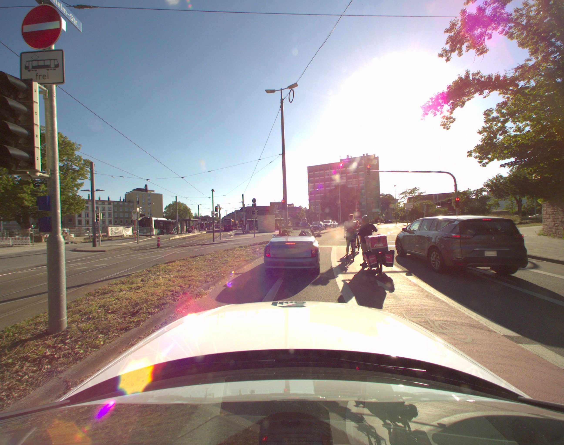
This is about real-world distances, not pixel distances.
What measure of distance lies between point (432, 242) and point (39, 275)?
13226mm

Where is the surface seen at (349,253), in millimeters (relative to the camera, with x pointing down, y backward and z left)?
(1356, -8843, -2655)

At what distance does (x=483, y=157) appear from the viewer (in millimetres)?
11324

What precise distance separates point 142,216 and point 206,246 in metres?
9.89

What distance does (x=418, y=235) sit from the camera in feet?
24.1

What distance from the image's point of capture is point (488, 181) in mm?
44668

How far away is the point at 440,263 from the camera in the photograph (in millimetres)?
5947

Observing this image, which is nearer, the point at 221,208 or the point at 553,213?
the point at 553,213

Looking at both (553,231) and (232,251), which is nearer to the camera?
(232,251)

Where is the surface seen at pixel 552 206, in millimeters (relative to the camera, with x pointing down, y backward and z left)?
(-933, -13482, -17044)

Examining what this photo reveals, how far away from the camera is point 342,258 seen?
8.77 metres

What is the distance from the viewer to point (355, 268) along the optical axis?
681 cm

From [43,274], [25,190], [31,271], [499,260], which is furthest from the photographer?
[25,190]

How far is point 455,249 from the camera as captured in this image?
550cm

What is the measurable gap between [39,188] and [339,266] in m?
54.9

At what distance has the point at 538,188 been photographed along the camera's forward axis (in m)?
12.6

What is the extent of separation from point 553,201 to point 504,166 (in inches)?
137

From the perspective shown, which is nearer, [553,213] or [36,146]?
[36,146]

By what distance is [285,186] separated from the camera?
54.6ft

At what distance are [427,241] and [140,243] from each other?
23.9m

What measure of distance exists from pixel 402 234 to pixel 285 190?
9.62m

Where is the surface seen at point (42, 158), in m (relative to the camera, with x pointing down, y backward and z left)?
(-0.76, -2.57, 2.97)

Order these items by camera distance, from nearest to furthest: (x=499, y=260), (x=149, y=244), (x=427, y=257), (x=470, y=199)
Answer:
(x=499, y=260) < (x=427, y=257) < (x=149, y=244) < (x=470, y=199)
